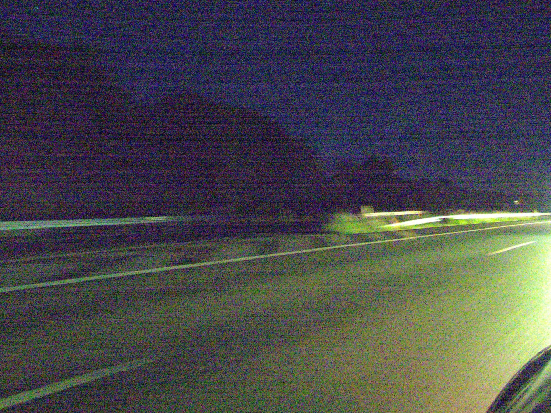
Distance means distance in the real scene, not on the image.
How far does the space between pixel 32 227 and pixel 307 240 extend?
11.1m

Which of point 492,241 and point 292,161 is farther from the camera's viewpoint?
point 292,161

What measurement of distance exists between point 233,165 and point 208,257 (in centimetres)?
1807

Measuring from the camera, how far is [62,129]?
15936mm

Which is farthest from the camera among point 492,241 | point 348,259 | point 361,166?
point 361,166

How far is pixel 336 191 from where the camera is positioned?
46349 millimetres

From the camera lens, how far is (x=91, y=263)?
25.9ft

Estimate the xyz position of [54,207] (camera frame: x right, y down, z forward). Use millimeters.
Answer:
(-12110, 45, 18002)

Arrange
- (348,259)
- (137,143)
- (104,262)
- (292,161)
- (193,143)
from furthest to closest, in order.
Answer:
(292,161), (193,143), (137,143), (348,259), (104,262)

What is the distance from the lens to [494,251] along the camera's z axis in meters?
11.5

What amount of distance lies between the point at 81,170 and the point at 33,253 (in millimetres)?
9459

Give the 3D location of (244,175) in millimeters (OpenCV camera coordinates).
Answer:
(-2506, -2399, 27495)

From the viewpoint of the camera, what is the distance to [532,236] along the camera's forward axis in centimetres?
1742

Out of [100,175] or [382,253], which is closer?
[382,253]

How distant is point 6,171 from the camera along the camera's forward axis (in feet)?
46.3

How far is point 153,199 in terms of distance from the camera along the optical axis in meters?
22.3

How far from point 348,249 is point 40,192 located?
45.9 feet

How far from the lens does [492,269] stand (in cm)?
824

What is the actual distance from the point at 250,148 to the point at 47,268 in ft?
72.4

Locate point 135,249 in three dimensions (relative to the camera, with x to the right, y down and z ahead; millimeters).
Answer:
(-4239, 1263, 10149)

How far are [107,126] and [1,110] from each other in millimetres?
5337

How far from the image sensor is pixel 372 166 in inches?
2429

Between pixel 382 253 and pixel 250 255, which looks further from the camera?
pixel 382 253
